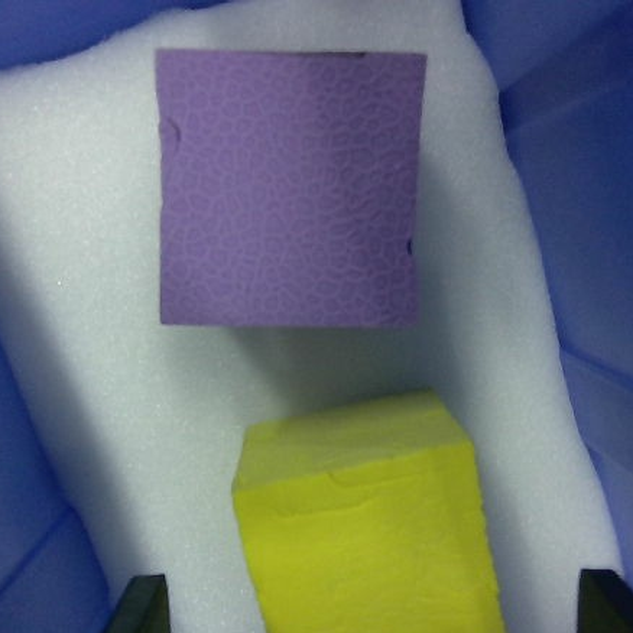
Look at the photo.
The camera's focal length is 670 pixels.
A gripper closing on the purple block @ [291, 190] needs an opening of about 0.056 metres.
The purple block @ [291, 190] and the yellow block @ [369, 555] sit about 0.090 metres from each other.
